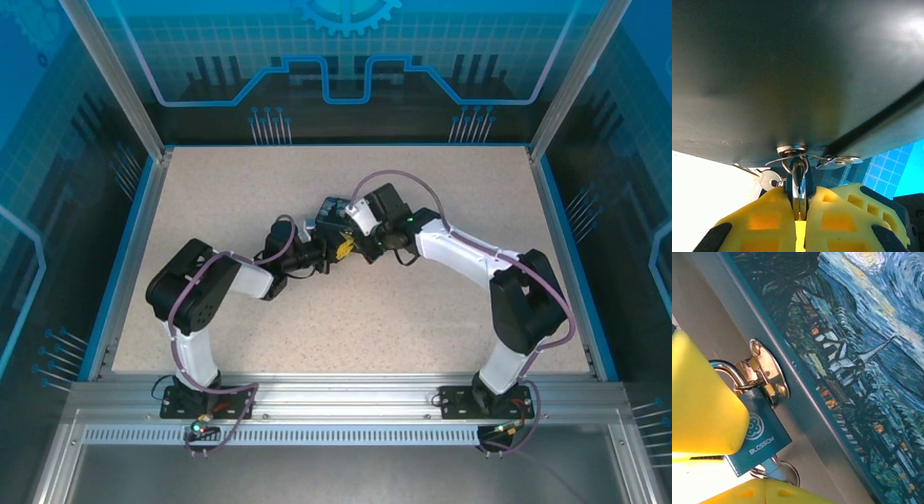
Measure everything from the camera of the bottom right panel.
Tell me how much farther the gripper must advance to line up with the padlock at (761, 430).
Answer: 0.5 inches
how far left right up down to get on the padlock at (761, 430)
Answer: Left 0.1 inches, up 0.7 inches
